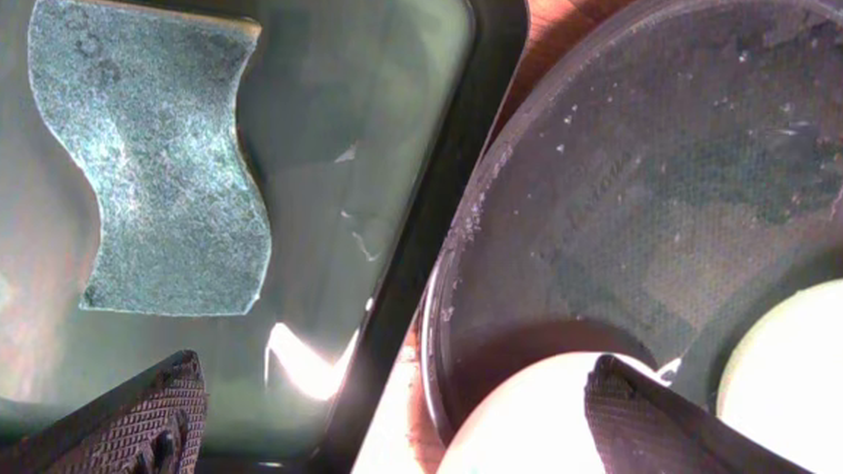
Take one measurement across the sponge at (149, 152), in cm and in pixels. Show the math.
True span ≈ 11.4 cm
Endpoints: (142, 6), (157, 315)
Span in the image = √((157 - 142)² + (315 - 6)²) = 309 px
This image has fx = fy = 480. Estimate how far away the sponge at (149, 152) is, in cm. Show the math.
Depth = focal length · true span / span in the image = 480 · 11.4 / 309 = 17.7 cm
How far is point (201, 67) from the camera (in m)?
0.162
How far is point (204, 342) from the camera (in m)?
0.227
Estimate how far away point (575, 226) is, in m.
0.258
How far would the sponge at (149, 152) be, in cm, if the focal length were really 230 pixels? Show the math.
Depth = focal length · true span / span in the image = 230 · 11.4 / 309 = 8.5 cm
